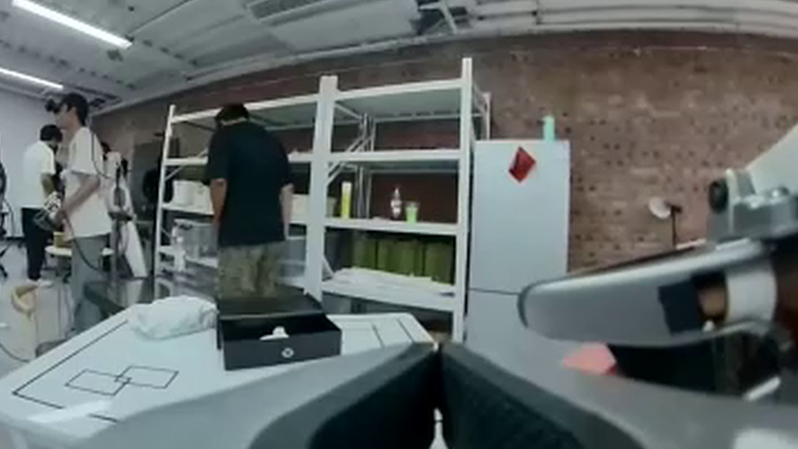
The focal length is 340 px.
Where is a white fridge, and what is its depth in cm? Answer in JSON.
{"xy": [521, 177], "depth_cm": 179.0}
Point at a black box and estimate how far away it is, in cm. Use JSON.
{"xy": [249, 322], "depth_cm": 64.6}
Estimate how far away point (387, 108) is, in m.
2.470
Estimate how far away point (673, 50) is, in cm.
211.9
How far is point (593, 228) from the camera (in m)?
2.188
